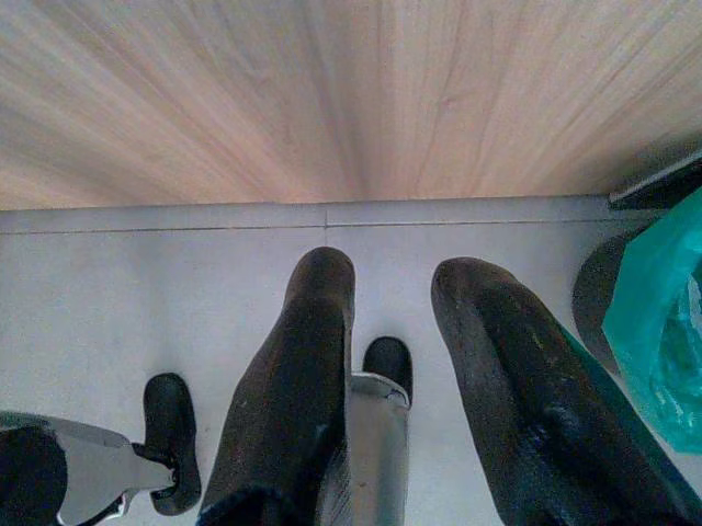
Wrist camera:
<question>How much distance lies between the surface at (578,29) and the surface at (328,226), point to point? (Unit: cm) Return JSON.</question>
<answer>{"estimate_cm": 45.2}</answer>
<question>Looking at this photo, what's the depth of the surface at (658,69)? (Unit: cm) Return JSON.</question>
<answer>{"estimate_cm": 27.5}</answer>
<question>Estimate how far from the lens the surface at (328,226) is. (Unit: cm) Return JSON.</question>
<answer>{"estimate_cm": 65.3}</answer>
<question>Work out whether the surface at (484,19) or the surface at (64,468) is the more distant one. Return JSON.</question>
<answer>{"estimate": "surface at (64,468)"}</answer>
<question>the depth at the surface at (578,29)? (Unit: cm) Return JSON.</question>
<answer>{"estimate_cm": 23.6}</answer>
